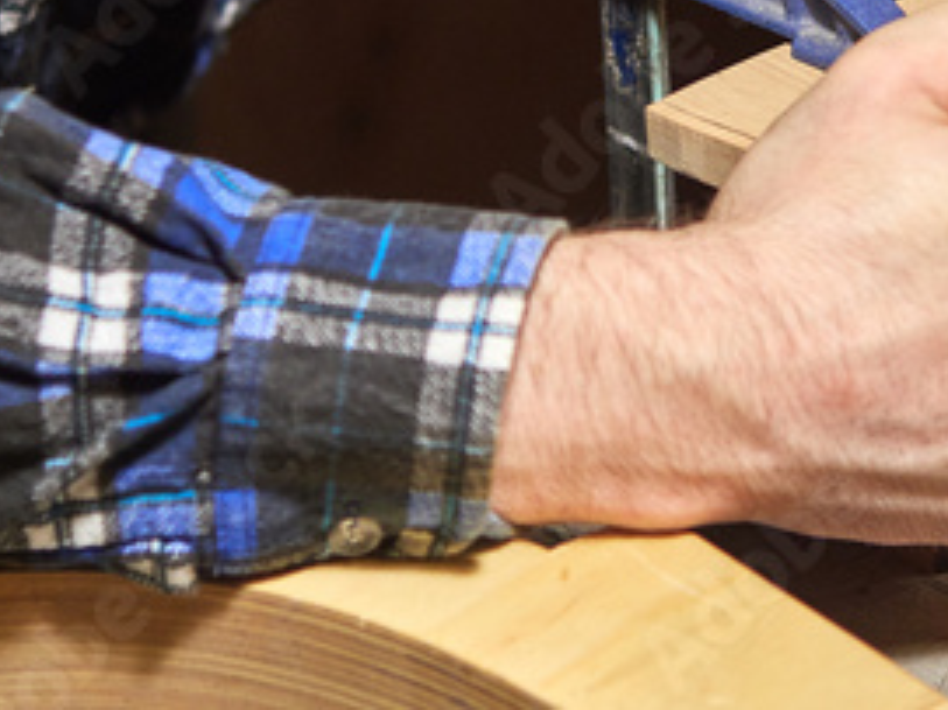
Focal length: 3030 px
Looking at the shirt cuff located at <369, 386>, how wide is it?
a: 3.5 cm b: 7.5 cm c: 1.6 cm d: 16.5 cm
b
